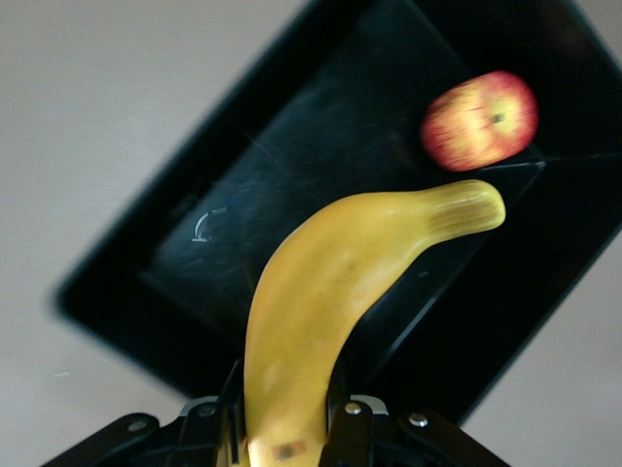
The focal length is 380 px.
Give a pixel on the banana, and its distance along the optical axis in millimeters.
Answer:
(330,311), 123 millimeters

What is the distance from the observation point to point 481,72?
0.310 metres

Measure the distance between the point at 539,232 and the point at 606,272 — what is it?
0.150 m

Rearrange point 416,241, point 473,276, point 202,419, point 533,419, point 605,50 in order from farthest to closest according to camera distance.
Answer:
point 533,419 > point 473,276 > point 605,50 > point 416,241 > point 202,419

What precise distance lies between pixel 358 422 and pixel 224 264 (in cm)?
20.8

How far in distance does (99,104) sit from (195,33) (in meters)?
0.086

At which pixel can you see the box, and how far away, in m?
[127,292], 0.256 m

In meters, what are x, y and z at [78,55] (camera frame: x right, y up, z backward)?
(-0.164, 0.126, -0.259)

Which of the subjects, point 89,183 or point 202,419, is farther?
point 89,183

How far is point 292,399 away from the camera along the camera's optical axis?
12.1cm

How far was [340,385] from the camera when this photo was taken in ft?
0.445

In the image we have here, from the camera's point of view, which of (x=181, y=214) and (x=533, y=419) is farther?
(x=533, y=419)

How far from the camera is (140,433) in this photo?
10.5cm

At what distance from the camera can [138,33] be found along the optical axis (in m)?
0.265

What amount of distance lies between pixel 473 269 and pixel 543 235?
0.063 m

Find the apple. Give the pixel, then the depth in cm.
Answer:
[481, 119], 25.7 cm

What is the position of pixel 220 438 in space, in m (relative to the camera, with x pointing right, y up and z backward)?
(-0.025, -0.054, -0.101)

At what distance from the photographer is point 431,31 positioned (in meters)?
0.308

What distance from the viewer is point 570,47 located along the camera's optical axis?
0.241 metres

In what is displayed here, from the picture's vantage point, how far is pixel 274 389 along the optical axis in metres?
0.122
